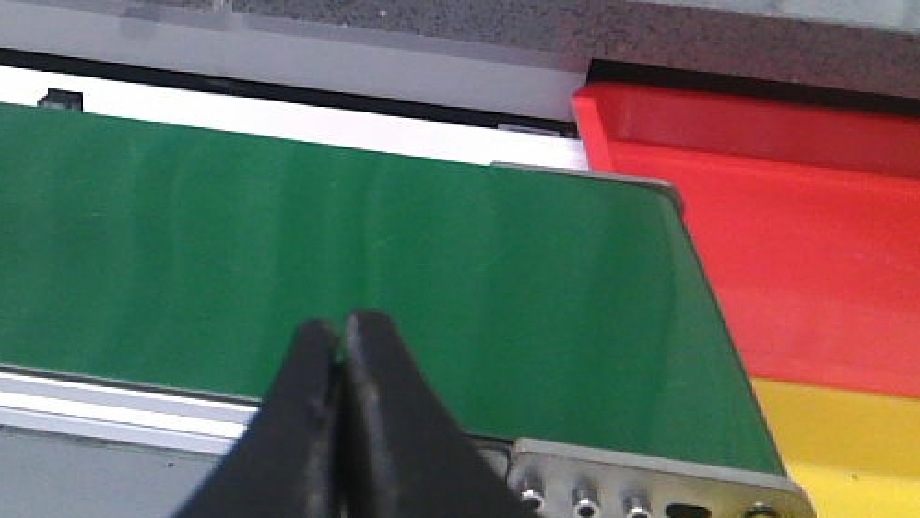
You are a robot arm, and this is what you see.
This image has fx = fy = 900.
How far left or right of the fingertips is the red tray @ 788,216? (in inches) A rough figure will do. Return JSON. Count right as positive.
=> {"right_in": 10}
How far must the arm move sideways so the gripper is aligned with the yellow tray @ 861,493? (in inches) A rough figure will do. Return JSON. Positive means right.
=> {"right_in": 7}
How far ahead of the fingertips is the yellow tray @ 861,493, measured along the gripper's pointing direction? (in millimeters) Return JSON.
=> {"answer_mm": 156}
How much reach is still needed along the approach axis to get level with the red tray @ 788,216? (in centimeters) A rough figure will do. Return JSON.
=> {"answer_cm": 34}
